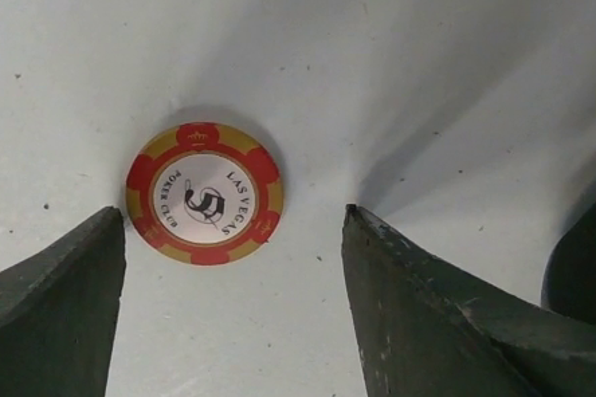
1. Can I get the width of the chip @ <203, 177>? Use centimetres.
3.9 centimetres
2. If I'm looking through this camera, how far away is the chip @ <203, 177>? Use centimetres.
14.5 centimetres
